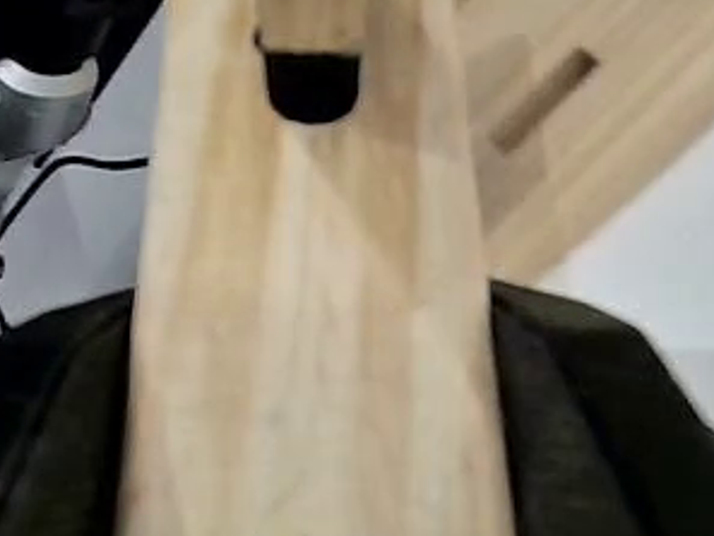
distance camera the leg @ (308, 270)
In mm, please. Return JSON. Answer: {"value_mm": 81}
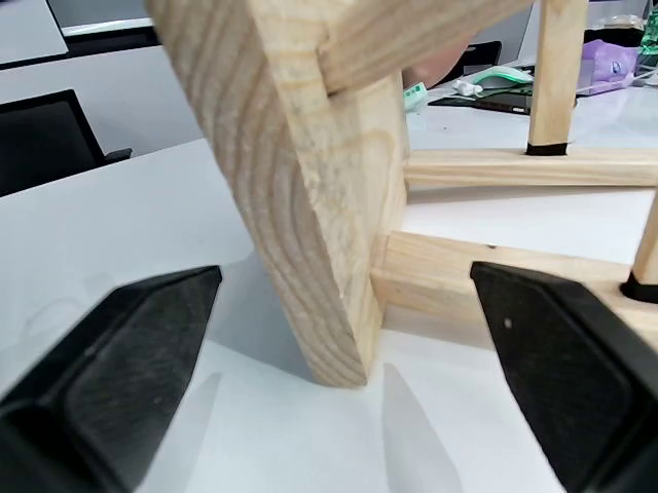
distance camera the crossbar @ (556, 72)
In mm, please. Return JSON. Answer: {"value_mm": 213}
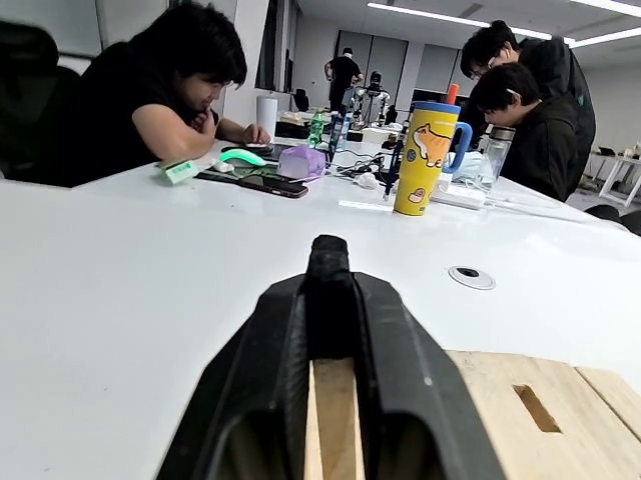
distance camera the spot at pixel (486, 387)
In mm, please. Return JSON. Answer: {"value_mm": 191}
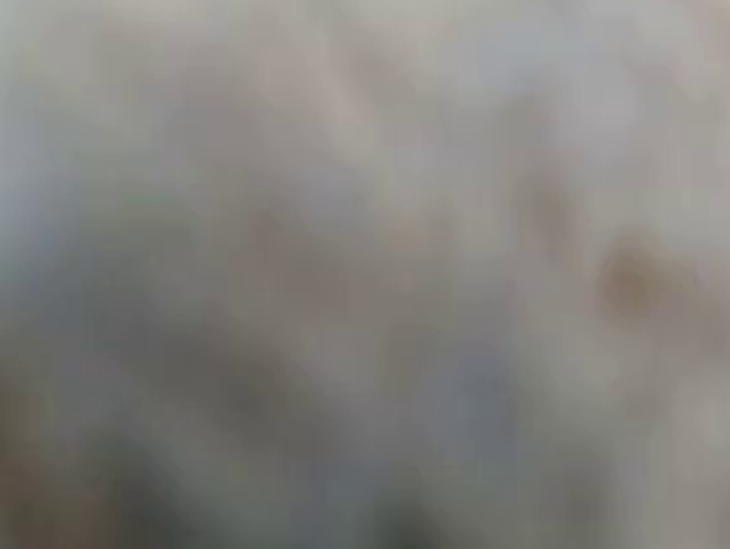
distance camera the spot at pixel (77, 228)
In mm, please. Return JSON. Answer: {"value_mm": 87}
